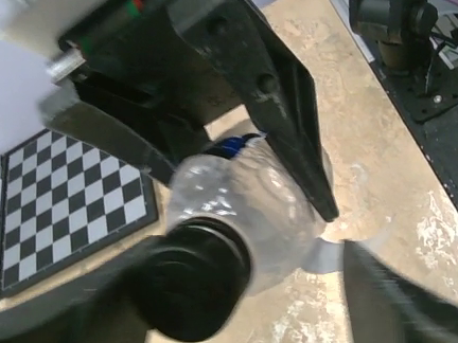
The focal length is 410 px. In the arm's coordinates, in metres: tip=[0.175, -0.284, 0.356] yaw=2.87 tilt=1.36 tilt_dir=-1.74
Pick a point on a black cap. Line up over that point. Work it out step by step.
Black cap: at (190, 285)
Going straight down, the gripper lands at: (251, 251)
Error right in the image: about 0.003 m
Error up in the image: about -0.021 m
Image right, in the arm's axes = (cos(yaw), sin(yaw)) = (cos(2.87), sin(2.87)) = (-0.963, 0.268)
Image up, in the arm's axes = (-sin(yaw), cos(yaw)) = (-0.268, -0.963)
Move = error right * image right + error up * image up = 0.003 * (-0.963, 0.268) + (-0.021) * (-0.268, -0.963) = (0.003, 0.021) m
New position = tip + move = (0.175, -0.284) + (0.003, 0.021) = (0.178, -0.263) m
Distance to move = sqrt(0.003^2 + 0.021^2) = 0.021 m
Lined up to begin with (within 0.02 m)? 0.021 >= 0.02, so no
